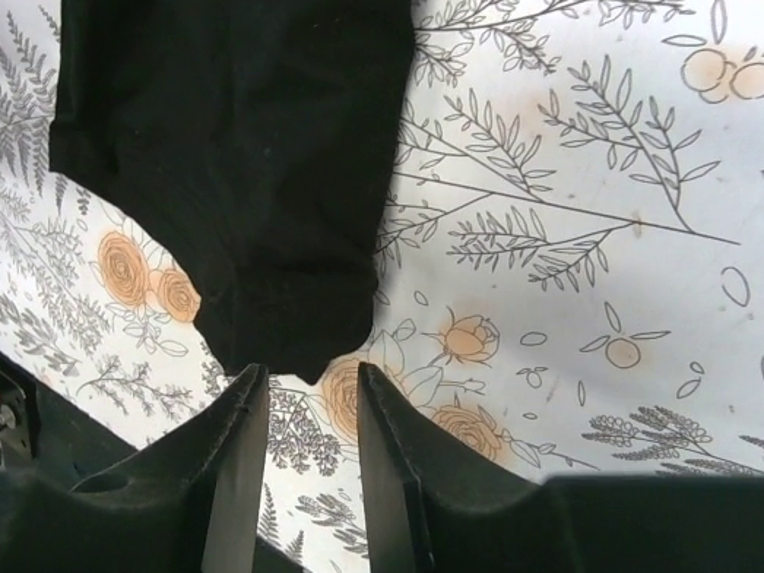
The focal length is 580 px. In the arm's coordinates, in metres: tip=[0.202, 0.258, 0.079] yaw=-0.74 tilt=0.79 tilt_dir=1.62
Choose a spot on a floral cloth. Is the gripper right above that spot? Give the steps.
Floral cloth: at (582, 237)
Spot straight below the gripper: (425, 306)
Error right in the picture ~ 0.047 m
Error up in the picture ~ 0.031 m
Picture right, in the arm's axes = (cos(yaw), sin(yaw)) = (cos(-0.74), sin(-0.74)) = (0.738, -0.674)
Picture up, in the arm's axes = (-sin(yaw), cos(yaw)) = (0.674, 0.738)
Move = error right * picture right + error up * picture up = 0.047 * (0.738, -0.674) + 0.031 * (0.674, 0.738) = (0.056, -0.009) m
New position = tip + move = (0.202, 0.258) + (0.056, -0.009) = (0.258, 0.249) m
Length of the move = sqrt(0.056**2 + (-0.009)**2) = 0.057 m
Lined up (within 0.02 m)? 0.057 >= 0.02, so no
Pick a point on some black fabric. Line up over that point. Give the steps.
Black fabric: at (208, 54)
Spot straight below the gripper: (425, 306)
Error right in the picture ~ -0.083 m
Error up in the picture ~ 0.083 m
Picture right, in the arm's axes = (cos(yaw), sin(yaw)) = (cos(-0.74), sin(-0.74)) = (0.738, -0.674)
Picture up, in the arm's axes = (-sin(yaw), cos(yaw)) = (0.674, 0.738)
Move = error right * picture right + error up * picture up = -0.083 * (0.738, -0.674) + 0.083 * (0.674, 0.738) = (-0.005, 0.117) m
New position = tip + move = (0.202, 0.258) + (-0.005, 0.117) = (0.197, 0.375) m
Length of the move = sqrt((-0.005)**2 + 0.117**2) = 0.117 m
Lined up before the move (within 0.02 m)? 0.117 >= 0.02, so no
